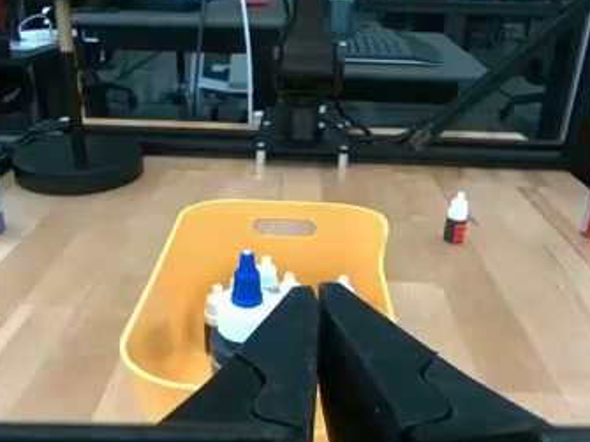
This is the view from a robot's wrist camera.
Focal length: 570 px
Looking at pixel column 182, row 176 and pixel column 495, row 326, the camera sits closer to pixel column 495, row 326.
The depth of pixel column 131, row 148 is 70.5 centimetres.
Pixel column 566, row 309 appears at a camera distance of 45.8 centimetres.
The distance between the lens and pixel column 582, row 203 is 66.9 centimetres.
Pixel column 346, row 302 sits 9.6 centimetres from the camera.
